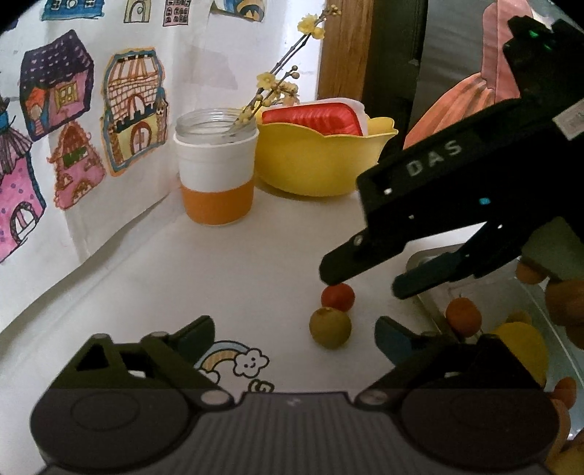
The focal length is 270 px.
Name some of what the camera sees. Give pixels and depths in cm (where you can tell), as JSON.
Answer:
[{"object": "yellow bowl", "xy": [318, 160], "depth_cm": 26.5}, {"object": "drawing sheet", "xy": [73, 128]}, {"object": "small red fruit", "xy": [338, 296], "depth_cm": 18.7}, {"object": "metal tray", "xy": [429, 298], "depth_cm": 20.6}, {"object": "red-and-white box", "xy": [318, 118], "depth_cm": 27.8}, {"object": "yellow-green fruit", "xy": [330, 326], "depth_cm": 16.3}]

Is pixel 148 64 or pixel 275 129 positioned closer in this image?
pixel 148 64

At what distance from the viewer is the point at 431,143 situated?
0.270 feet

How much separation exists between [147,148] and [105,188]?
2.19 inches

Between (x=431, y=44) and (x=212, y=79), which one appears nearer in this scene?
(x=212, y=79)

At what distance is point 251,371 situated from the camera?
0.509ft

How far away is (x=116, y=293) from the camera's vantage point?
7.24 inches

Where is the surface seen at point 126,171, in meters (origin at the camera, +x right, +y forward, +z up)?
(-0.138, 0.184, 0.068)

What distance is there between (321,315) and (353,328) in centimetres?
3.5

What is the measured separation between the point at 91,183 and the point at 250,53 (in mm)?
280

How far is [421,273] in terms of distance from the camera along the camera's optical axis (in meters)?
0.160

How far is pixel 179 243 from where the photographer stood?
240 millimetres

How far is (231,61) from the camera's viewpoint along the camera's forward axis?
0.876ft

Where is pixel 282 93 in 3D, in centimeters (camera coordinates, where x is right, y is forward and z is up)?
(-1.2, 25.9, 17.6)

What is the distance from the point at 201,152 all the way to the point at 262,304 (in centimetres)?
13.6

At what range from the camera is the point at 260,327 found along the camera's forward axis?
0.597 ft

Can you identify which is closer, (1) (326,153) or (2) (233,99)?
(1) (326,153)

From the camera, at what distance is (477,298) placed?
8.40 inches
